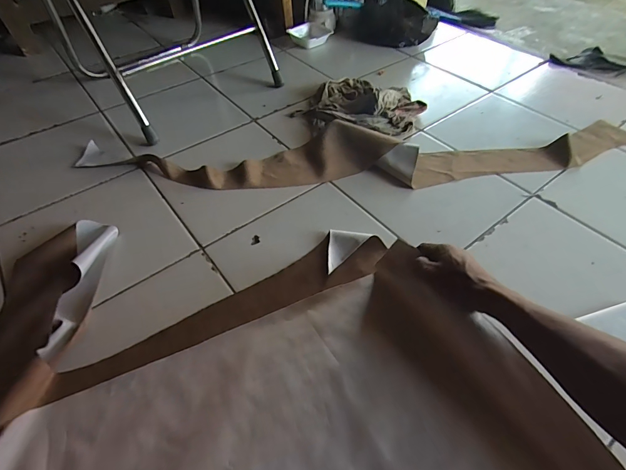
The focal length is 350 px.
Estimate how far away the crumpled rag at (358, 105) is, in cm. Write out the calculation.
Edges: (290, 113), (418, 118)
Actual size ≈ 33.2 cm
Size in pixels = √((418 - 290)² + (118 - 113)²) = 128 px
Distance from the camera = focal length · actual size / size in pixels = 350 · 33.2 / 128 = 90.8 cm
